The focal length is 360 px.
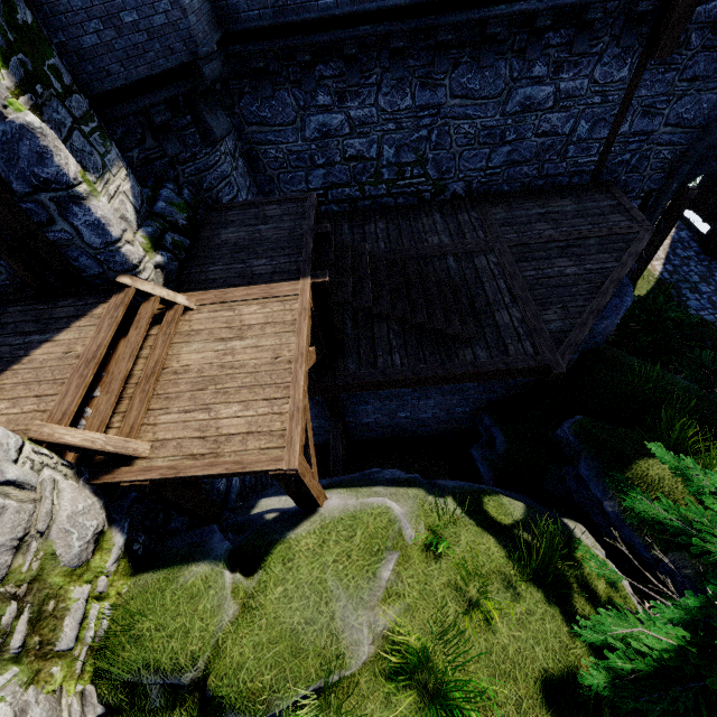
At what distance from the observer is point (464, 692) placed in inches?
146

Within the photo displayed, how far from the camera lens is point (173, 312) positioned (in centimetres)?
564

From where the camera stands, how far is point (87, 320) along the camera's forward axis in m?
5.11

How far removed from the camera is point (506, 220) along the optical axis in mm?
9750

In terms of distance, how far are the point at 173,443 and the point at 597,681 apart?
16.2 feet

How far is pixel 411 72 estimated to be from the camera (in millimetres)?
8195

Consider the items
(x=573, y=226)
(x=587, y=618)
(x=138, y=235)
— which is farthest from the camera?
(x=573, y=226)

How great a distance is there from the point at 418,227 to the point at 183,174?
5.87 metres

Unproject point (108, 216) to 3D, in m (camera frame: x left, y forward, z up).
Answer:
(3.48, 4.98, 1.97)

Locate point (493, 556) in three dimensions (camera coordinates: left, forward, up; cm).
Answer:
(-189, 501, -276)

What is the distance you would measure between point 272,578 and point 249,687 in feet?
3.03

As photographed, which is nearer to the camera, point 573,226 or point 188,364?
point 188,364

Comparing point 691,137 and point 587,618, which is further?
point 691,137

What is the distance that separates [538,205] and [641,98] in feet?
10.2

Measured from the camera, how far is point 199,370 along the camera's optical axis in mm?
5035

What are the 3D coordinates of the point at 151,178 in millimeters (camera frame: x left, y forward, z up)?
(3968, 6883, 3452)

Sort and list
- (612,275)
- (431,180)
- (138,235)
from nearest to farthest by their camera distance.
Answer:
(138,235) < (612,275) < (431,180)

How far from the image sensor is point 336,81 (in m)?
8.27

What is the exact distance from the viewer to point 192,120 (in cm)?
695

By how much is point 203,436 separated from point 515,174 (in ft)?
34.6

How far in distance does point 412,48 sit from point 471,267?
490 centimetres

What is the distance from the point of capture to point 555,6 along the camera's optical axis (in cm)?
709

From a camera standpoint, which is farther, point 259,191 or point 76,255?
point 259,191
